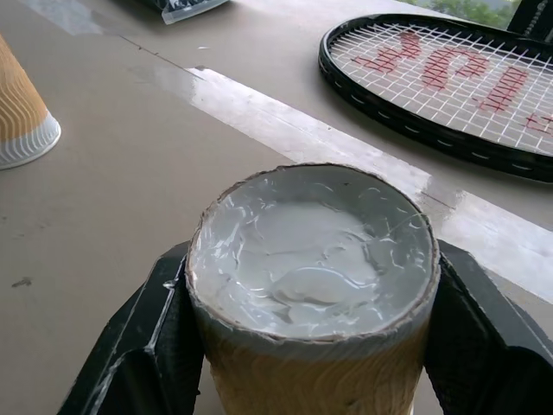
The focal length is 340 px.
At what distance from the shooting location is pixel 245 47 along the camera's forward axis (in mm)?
371

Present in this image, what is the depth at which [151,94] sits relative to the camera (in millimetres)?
297

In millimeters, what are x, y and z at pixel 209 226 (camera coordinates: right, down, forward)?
(-14, 5, 80)

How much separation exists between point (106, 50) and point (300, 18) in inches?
9.41

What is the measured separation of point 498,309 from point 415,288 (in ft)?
0.05

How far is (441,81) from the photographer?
12.96 inches

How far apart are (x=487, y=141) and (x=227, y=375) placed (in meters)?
0.25

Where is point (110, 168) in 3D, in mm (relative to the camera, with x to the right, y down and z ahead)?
(-110, -26, 234)

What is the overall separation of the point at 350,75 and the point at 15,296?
0.989 feet

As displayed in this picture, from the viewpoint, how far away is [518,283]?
188mm

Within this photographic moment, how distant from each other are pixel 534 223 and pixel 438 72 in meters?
0.19

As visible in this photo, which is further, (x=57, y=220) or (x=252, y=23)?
(x=252, y=23)

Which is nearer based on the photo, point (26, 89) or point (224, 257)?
point (224, 257)

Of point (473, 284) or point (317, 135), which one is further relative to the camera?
point (317, 135)

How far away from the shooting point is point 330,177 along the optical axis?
0.09 metres

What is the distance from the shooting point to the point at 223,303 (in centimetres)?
6.7

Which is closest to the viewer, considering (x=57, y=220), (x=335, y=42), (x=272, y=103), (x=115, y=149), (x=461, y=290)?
(x=461, y=290)

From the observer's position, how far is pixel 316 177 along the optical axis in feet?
0.29

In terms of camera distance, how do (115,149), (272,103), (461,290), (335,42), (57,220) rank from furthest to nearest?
(335,42), (272,103), (115,149), (57,220), (461,290)

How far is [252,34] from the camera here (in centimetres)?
39.7

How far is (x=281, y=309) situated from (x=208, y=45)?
367 mm

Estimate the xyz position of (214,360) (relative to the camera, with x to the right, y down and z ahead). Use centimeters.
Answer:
(-1.2, 3.3, 7.2)

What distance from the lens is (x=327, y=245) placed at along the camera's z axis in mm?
78
